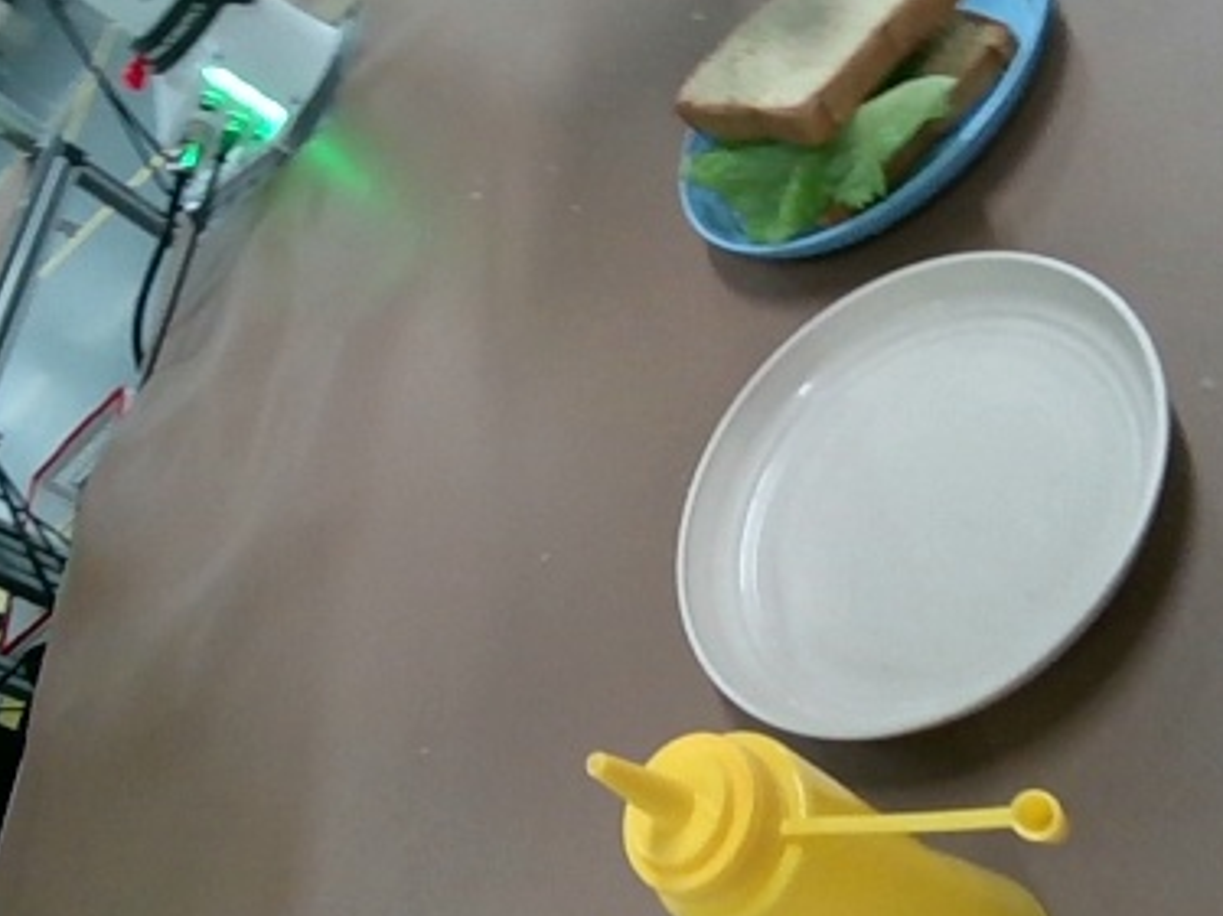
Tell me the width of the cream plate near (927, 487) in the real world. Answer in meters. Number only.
0.195
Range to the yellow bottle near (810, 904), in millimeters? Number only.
279
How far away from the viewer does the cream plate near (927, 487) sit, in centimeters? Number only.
47.3
